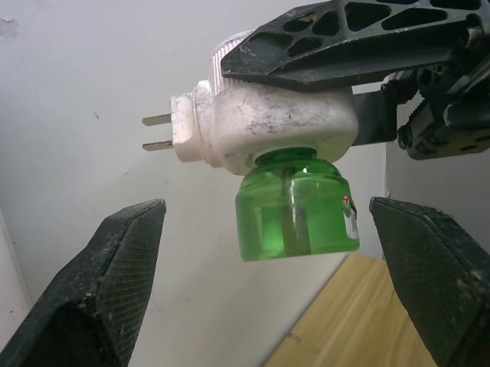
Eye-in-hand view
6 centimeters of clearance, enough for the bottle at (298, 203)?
yes
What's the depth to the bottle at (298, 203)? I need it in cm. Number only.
9.8
